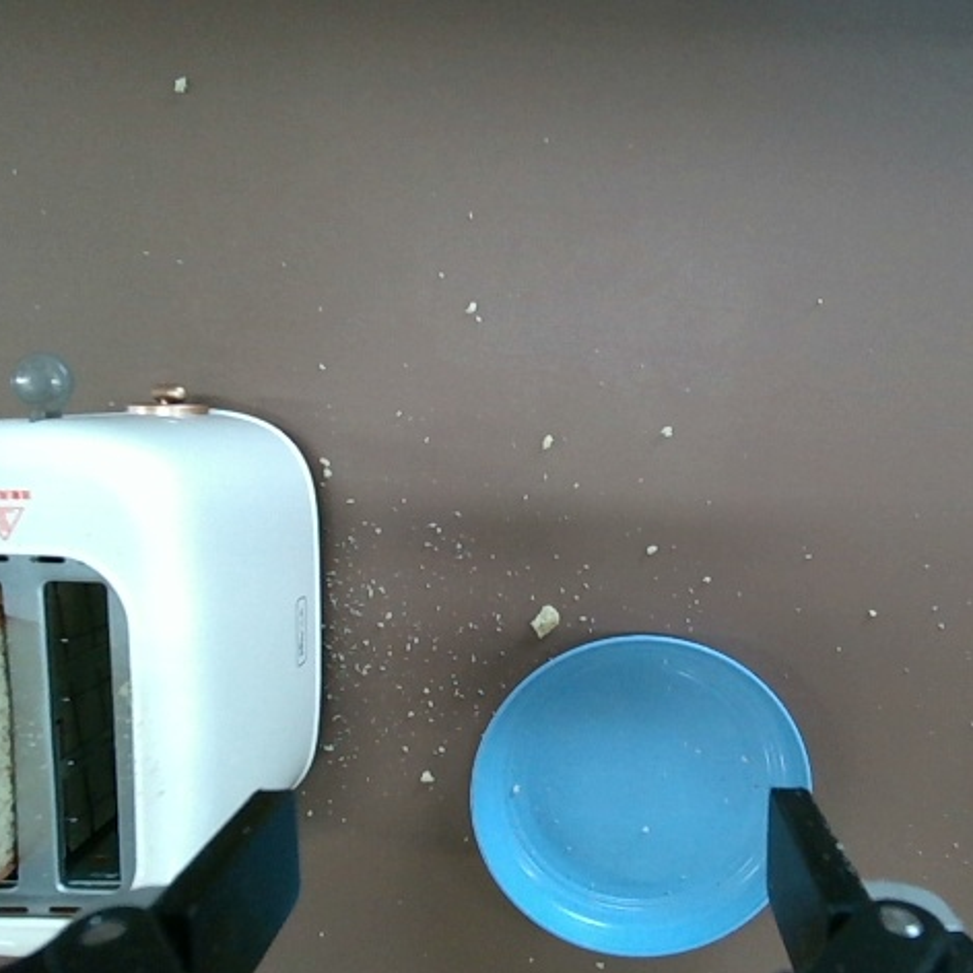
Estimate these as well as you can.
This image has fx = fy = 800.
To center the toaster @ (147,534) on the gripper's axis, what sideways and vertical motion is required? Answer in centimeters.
15.8 centimeters to the left and 3.8 centimeters up

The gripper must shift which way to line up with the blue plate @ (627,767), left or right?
right

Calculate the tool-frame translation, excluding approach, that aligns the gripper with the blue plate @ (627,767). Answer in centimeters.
3.4 centimeters to the right and 12.2 centimeters down

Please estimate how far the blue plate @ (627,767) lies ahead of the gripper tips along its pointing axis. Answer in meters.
~0.302 meters

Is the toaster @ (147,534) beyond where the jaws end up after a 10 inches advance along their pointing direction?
no

